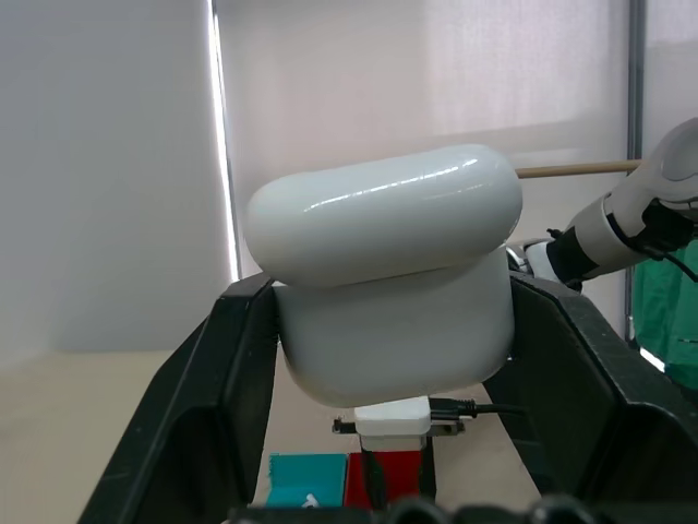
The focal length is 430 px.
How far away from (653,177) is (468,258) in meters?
0.292

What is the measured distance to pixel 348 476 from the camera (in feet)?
1.132

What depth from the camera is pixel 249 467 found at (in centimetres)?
7.1

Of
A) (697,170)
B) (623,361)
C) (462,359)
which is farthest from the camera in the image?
(697,170)

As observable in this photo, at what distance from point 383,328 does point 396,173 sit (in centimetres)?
3.1

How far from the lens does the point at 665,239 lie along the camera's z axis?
308 millimetres

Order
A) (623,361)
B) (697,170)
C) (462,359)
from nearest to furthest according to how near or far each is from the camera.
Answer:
(623,361) < (462,359) < (697,170)

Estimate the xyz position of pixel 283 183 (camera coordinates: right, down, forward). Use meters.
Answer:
(-0.012, -0.015, 0.080)

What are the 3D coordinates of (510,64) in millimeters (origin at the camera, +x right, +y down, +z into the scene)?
(399, -497, 1052)

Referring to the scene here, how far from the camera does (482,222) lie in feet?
0.248

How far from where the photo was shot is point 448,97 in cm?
108.2

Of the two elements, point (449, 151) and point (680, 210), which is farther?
point (680, 210)

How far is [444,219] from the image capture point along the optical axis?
0.246 feet

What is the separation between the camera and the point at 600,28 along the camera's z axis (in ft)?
3.305

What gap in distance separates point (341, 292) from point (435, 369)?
26mm

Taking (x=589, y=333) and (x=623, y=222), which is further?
(x=623, y=222)

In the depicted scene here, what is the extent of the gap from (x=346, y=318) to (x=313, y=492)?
0.328 m

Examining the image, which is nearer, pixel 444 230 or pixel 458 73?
pixel 444 230

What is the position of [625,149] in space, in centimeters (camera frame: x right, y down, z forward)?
(68.0, -28.8, 104.8)

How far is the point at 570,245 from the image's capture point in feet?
1.221

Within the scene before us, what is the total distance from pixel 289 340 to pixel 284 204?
31 mm

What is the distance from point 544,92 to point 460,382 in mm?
1160

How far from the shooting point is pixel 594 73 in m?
1.029
